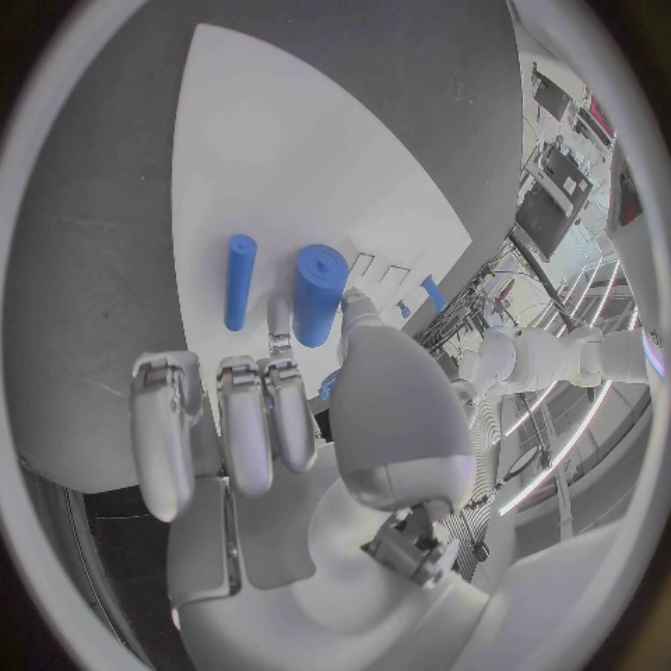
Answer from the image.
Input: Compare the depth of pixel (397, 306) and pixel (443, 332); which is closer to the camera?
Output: pixel (397, 306)
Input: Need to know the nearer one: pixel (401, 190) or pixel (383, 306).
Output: pixel (401, 190)
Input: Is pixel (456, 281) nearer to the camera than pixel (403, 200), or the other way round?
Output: pixel (403, 200)
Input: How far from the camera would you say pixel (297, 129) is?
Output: 6.5 cm
